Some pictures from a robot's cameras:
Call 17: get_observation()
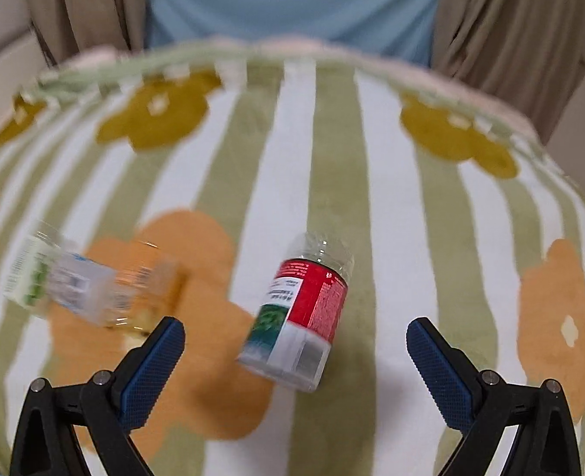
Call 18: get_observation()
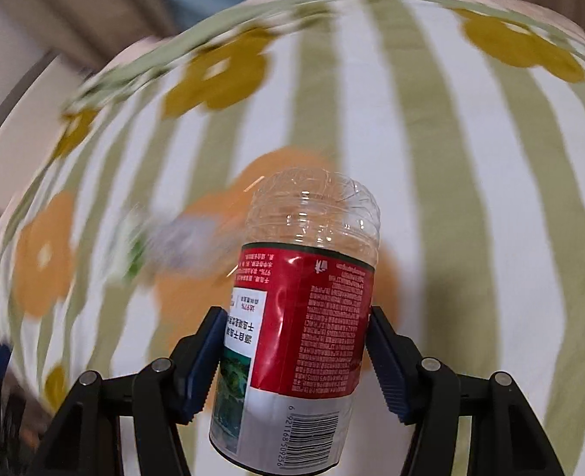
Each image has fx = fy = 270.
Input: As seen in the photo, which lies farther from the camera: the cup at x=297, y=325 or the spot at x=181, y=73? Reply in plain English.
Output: Between the cup at x=297, y=325 and the spot at x=181, y=73, the more distant from the lens is the spot at x=181, y=73.
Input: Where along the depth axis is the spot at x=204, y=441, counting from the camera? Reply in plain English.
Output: The spot at x=204, y=441 has a depth from the camera of 19 cm.
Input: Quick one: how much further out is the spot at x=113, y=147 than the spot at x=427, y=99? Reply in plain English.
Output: The depth of the spot at x=113, y=147 exceeds that of the spot at x=427, y=99 by 17 cm.
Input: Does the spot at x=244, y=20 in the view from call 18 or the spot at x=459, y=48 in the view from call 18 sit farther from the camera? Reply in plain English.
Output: Of the two, the spot at x=244, y=20 in the view from call 18 and the spot at x=459, y=48 in the view from call 18, the farther is the spot at x=244, y=20 in the view from call 18.
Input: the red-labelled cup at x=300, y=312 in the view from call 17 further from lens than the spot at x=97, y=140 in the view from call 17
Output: no
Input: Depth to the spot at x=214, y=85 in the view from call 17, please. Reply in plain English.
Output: The depth at the spot at x=214, y=85 in the view from call 17 is 40 cm.
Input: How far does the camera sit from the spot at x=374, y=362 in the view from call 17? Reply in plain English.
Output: The spot at x=374, y=362 in the view from call 17 is at a depth of 19 cm.
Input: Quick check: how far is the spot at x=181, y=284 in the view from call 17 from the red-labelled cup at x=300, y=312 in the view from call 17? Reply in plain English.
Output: Taking depth into account, the spot at x=181, y=284 in the view from call 17 and the red-labelled cup at x=300, y=312 in the view from call 17 are 12 cm apart.
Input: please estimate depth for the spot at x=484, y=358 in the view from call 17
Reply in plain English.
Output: The photo places the spot at x=484, y=358 in the view from call 17 at a depth of 19 cm.
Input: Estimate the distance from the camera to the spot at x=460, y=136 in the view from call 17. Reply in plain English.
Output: The spot at x=460, y=136 in the view from call 17 has a depth from the camera of 34 cm.
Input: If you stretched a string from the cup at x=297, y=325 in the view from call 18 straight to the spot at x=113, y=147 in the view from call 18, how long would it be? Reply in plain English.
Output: distance from the cup at x=297, y=325 in the view from call 18 to the spot at x=113, y=147 in the view from call 18 is roughly 52 cm
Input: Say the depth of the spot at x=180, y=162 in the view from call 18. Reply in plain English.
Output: Measured from the camera, the spot at x=180, y=162 in the view from call 18 is 33 cm away.
